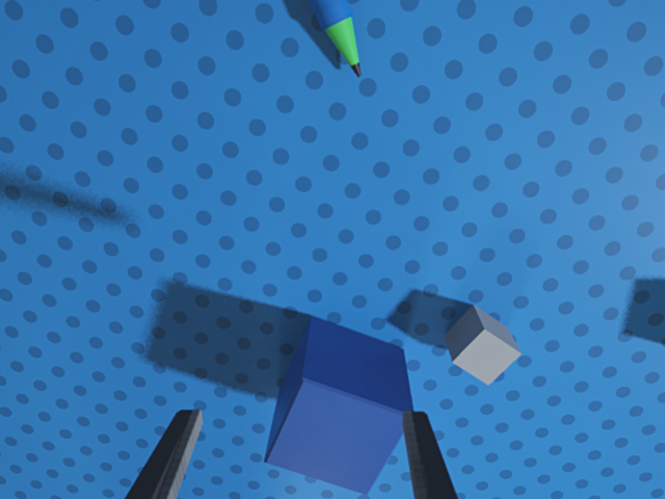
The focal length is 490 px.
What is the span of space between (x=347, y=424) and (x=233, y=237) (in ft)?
0.27

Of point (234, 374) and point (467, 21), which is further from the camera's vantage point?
point (234, 374)

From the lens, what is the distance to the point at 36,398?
0.746ft

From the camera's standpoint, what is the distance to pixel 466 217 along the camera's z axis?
0.18m

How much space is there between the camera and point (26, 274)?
201mm

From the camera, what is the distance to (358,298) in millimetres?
200

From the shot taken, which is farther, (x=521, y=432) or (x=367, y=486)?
(x=521, y=432)

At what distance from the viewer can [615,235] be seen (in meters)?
0.18

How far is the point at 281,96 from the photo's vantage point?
16.9 centimetres

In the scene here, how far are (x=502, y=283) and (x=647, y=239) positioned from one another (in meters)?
0.06

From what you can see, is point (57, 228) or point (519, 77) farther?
point (57, 228)

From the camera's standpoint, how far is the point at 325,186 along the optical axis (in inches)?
7.15

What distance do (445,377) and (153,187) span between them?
0.14m

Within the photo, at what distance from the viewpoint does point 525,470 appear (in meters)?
0.23

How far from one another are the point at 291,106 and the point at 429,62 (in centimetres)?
4.9

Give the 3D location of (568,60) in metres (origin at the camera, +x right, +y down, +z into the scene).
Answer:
(0.079, -0.063, 0.161)

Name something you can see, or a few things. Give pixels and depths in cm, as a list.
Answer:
- cube (481, 345): 18.4 cm
- block (340, 408): 16.9 cm

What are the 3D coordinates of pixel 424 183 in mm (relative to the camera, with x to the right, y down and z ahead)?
(34, -24, 180)
